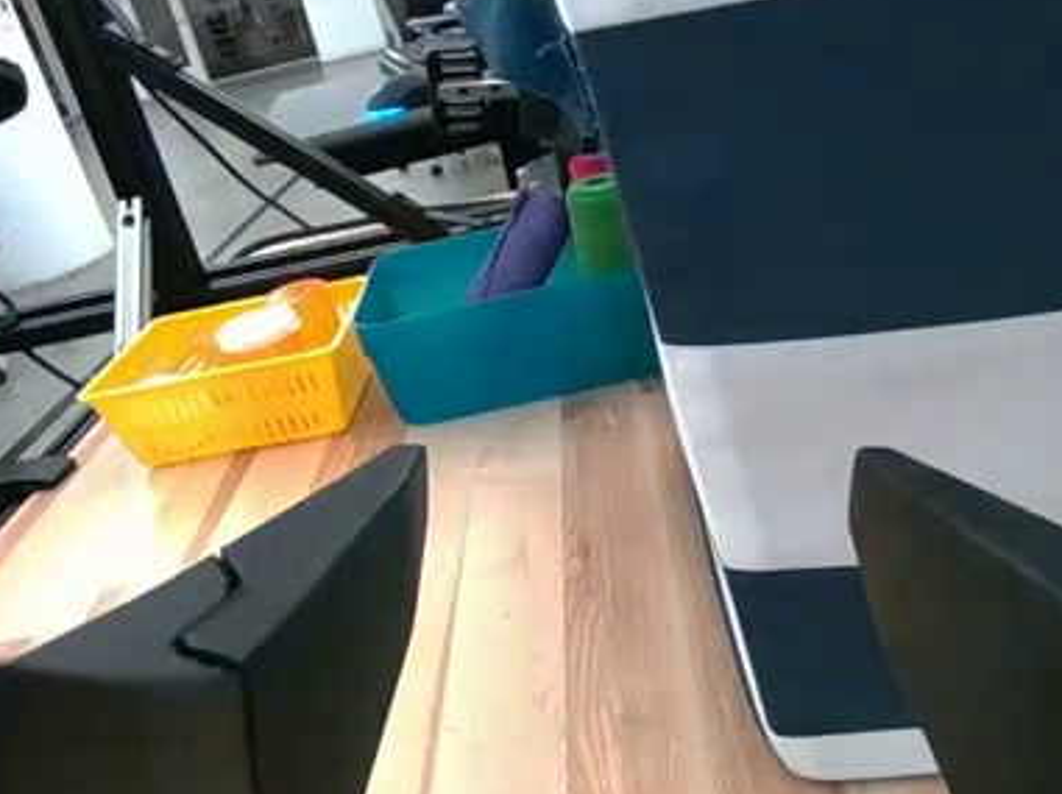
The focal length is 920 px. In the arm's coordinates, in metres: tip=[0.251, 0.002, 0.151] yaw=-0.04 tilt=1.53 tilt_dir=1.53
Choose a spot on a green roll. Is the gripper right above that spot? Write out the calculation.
Green roll: at (595, 210)
Spot straight below the gripper: below the image
Gap right in the image ≈ -0.003 m
Gap up in the image ≈ 0.368 m
Image right, in the arm's axes = (cos(yaw), sin(yaw)) = (cos(-0.04), sin(-0.04)) = (0.999, -0.040)
Image up, in the arm's axes = (-sin(yaw), cos(yaw)) = (0.040, 0.999)
Move = gap right · image right + gap up · image up = -0.003 · (0.999, -0.040) + 0.368 · (0.040, 0.999) = (0.012, 0.368) m
New position = tip + move = (0.251, 0.002) + (0.012, 0.368) = (0.263, 0.370) m
Distance to move = √(0.012² + 0.368²) = 0.368 m
Lined up (within 0.02 m)? 0.368 ≥ 0.02, so no
